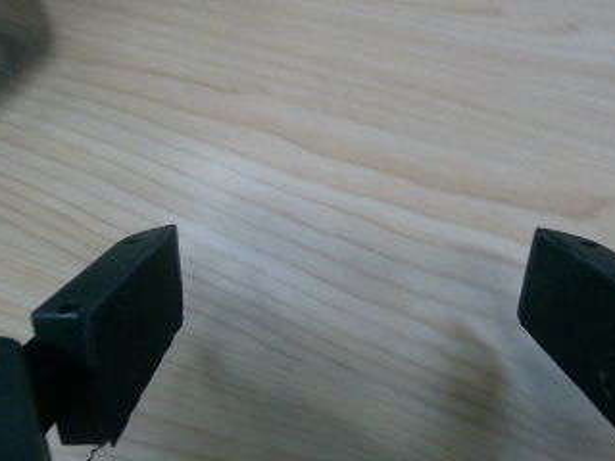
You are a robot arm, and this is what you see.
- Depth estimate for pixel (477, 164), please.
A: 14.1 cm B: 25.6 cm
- A
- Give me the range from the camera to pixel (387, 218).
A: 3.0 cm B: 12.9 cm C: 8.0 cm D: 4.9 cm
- B
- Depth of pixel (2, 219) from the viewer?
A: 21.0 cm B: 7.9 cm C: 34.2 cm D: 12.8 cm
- D
